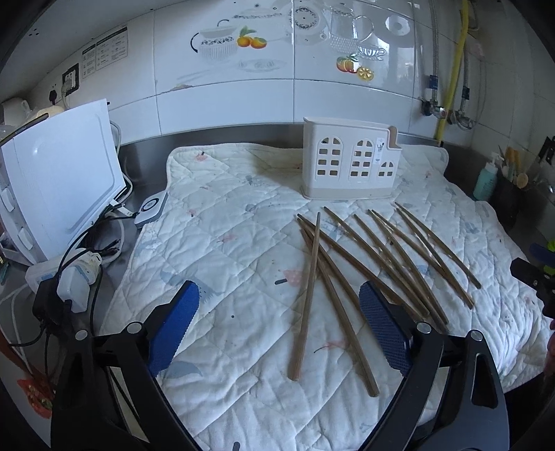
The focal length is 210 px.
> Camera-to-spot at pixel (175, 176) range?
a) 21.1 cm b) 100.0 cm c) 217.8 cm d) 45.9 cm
d) 45.9 cm
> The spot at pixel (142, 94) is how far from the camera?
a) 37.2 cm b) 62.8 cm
a) 37.2 cm
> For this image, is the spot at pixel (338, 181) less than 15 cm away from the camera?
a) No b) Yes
a) No
